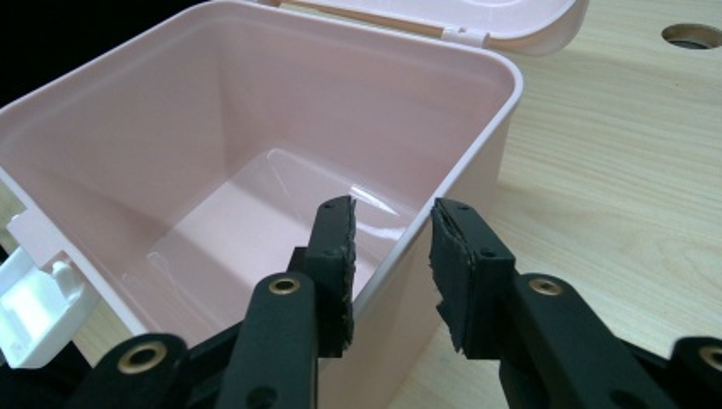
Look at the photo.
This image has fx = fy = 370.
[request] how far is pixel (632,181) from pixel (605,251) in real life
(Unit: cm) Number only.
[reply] 6.6
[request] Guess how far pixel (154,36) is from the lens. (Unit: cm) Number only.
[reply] 22.3
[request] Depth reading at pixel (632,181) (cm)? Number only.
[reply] 25.4
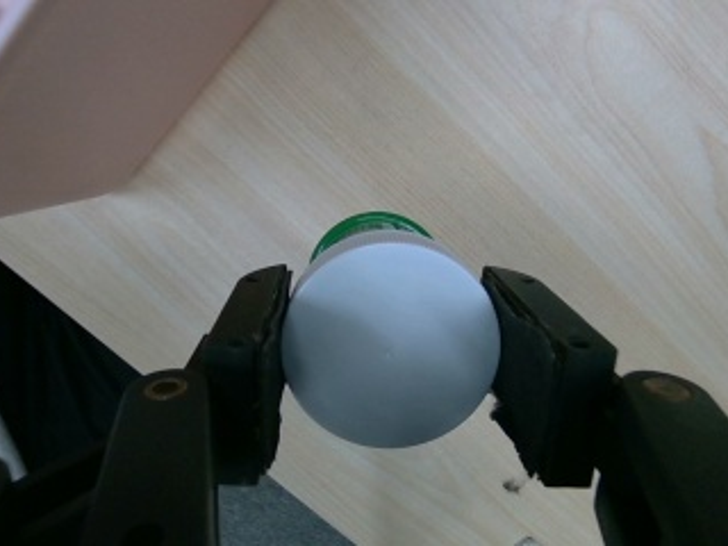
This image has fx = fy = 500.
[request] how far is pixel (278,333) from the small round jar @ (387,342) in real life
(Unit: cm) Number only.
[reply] 1.9
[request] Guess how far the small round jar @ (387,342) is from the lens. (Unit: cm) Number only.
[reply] 8.6
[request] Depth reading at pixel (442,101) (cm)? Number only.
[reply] 21.2
